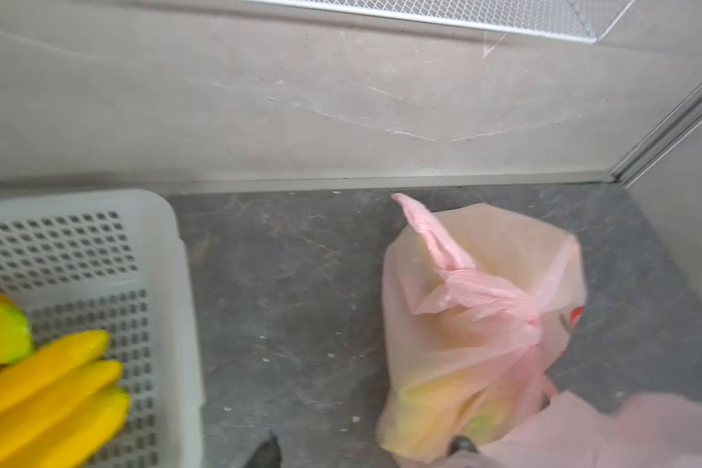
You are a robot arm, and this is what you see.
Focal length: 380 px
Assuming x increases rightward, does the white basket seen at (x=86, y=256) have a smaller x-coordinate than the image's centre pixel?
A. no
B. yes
B
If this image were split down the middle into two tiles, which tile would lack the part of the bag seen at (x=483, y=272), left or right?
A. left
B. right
A
